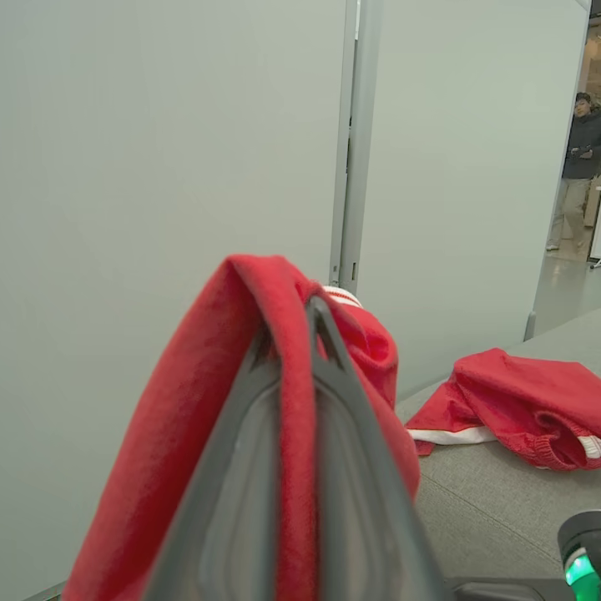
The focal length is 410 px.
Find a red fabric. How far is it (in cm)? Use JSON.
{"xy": [255, 290], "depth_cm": 8.4}
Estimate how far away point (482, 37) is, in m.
0.903
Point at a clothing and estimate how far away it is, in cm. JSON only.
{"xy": [589, 130], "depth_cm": 350.7}
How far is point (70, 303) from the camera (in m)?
0.500
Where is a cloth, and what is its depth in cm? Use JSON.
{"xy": [537, 403], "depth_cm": 44.9}
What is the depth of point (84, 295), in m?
0.509
